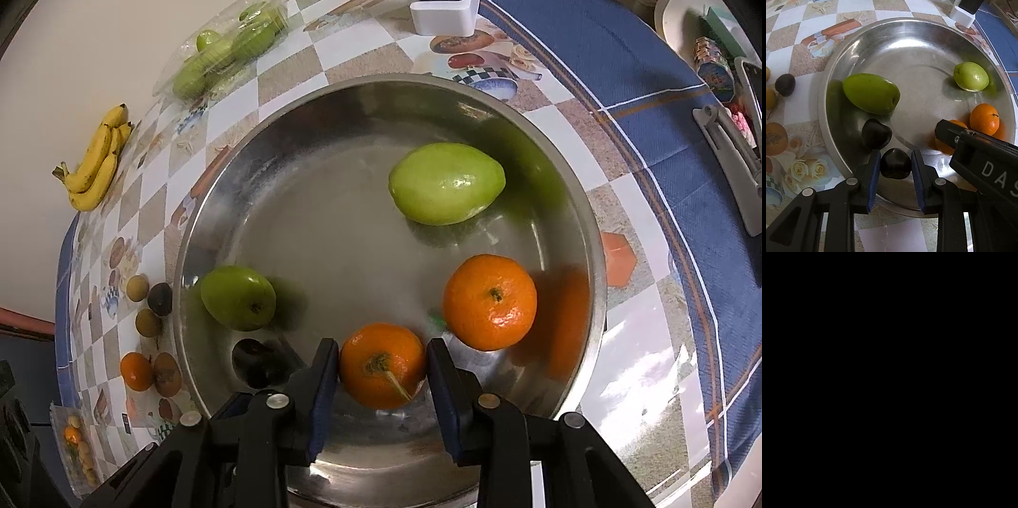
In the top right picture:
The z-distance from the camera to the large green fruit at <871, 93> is thirteen centimetres.
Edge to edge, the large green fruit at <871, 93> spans four centimetres.
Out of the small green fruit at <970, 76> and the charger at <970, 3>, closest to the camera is the small green fruit.
